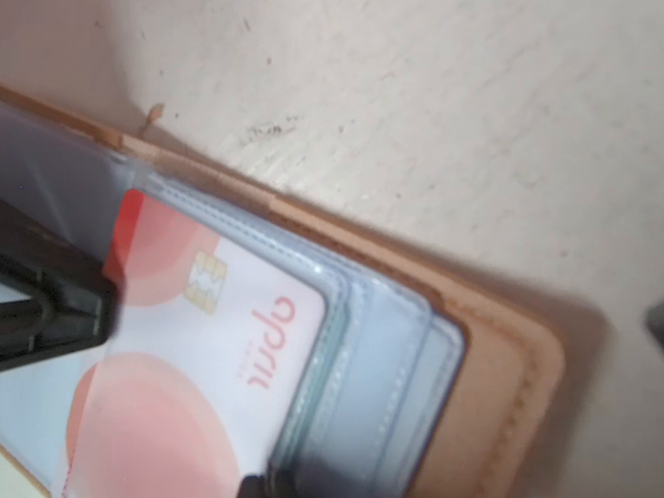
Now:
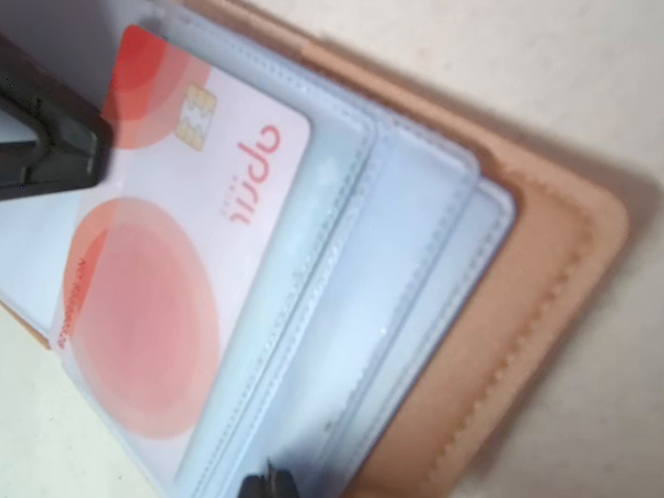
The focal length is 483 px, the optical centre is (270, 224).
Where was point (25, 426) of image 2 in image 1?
out of view
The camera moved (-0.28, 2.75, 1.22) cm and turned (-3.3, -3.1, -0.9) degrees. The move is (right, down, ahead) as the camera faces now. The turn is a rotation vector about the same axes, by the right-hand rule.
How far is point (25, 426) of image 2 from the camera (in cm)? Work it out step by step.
Match in image 1: out of view, so can't triangulate
Depth ≈ 17.0 cm
